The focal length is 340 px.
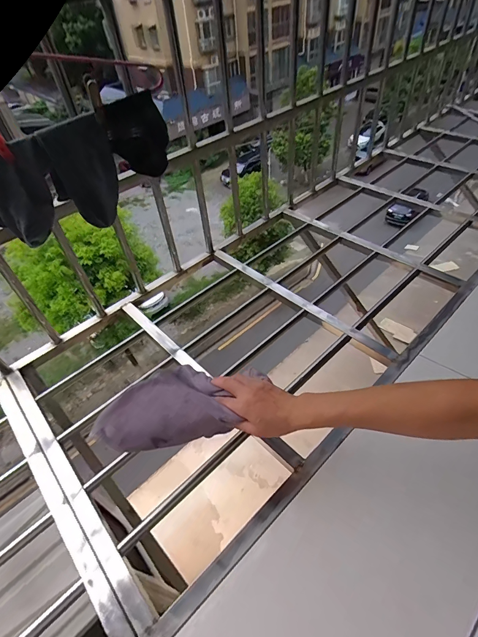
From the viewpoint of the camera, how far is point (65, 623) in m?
0.558

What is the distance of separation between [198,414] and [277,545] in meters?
0.211

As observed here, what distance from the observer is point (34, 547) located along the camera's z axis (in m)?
0.624

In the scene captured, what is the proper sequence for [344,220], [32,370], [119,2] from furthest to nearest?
[344,220] → [32,370] → [119,2]

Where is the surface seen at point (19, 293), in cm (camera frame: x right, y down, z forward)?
(-41.6, -4.8, 64.7)

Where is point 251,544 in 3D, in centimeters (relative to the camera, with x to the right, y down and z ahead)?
(1.7, 31.1, 47.0)

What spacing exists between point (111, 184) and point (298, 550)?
0.584m

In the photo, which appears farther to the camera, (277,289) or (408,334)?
(408,334)

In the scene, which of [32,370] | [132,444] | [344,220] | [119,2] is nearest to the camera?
[132,444]

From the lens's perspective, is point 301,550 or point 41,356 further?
point 41,356

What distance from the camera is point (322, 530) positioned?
47.4 centimetres

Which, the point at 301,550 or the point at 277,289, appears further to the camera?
the point at 277,289

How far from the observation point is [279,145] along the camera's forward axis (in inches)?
38.55

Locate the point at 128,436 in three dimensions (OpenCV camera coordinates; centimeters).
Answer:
(-14.3, 15.2, 44.0)

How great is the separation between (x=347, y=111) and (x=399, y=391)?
104.5cm

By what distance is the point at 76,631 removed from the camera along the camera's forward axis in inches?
21.82

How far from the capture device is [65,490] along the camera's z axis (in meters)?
0.534

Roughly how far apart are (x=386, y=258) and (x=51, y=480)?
0.863m

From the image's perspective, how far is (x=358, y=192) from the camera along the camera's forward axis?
3.672 feet

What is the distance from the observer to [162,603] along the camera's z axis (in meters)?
0.711

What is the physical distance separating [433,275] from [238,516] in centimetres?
125.3

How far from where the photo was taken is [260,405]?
450 millimetres

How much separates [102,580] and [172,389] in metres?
0.261
